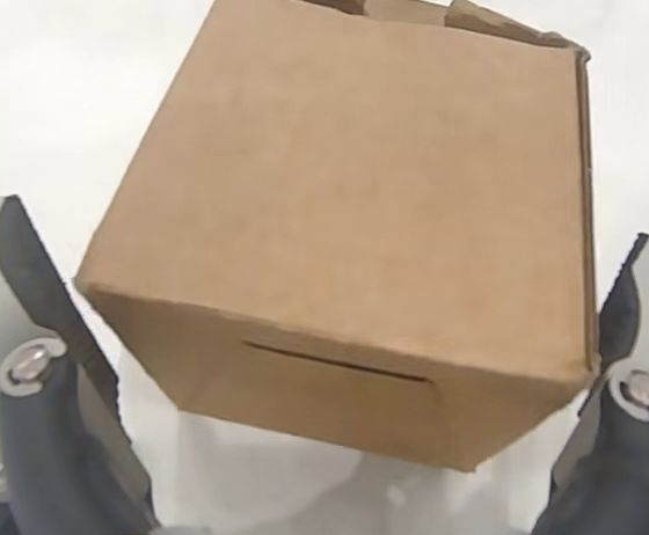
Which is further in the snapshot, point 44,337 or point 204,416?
point 204,416

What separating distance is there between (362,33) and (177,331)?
0.075m

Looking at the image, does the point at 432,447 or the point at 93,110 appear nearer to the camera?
the point at 432,447

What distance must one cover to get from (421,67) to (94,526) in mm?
99

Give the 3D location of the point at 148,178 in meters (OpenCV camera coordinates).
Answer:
(-0.032, -0.016, 0.101)

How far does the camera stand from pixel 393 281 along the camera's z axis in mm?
92

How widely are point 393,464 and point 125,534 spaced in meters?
0.095

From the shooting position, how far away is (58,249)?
18.2 centimetres

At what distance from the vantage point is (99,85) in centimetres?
21.6

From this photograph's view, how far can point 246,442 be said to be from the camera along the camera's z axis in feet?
0.511

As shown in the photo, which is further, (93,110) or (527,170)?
(93,110)

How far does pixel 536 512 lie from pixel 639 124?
0.514 ft

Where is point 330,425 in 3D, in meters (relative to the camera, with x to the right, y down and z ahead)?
(0.002, 0.037, 0.135)

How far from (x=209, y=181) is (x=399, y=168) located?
3.5cm

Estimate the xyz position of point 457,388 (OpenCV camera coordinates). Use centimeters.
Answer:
(2.2, 2.0, 9.5)

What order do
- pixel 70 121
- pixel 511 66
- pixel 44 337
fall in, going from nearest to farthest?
pixel 44 337 → pixel 511 66 → pixel 70 121

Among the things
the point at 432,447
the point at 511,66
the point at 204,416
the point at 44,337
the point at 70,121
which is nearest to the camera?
the point at 44,337

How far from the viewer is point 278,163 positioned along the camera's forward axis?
0.336 ft

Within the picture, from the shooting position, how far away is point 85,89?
21.5 cm

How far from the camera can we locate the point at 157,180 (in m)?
0.101

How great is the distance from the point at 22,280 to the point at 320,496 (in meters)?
0.094

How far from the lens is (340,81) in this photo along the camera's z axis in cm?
11.2

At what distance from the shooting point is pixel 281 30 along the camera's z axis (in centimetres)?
12.0
